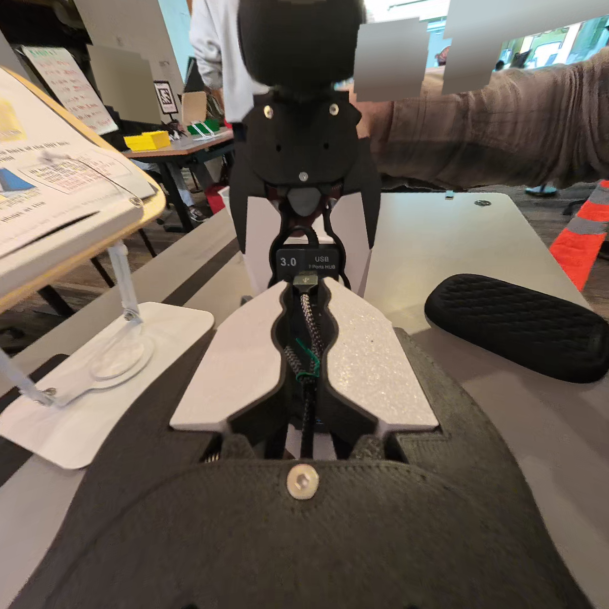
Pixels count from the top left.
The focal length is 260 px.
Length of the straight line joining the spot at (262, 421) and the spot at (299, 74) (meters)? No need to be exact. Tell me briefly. About 0.12 meters apart.
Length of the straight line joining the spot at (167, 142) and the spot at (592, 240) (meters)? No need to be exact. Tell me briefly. About 2.87 meters apart.
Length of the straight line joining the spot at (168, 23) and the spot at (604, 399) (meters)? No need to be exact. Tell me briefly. About 7.78 meters apart.
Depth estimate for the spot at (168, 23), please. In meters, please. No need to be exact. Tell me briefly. Depth: 4.92 meters.
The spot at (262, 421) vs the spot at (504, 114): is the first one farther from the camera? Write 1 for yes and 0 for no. 0
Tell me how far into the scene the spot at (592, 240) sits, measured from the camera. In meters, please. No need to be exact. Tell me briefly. Looks like 1.05 meters.
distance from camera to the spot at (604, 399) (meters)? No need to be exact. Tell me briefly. It's about 0.24 meters away.
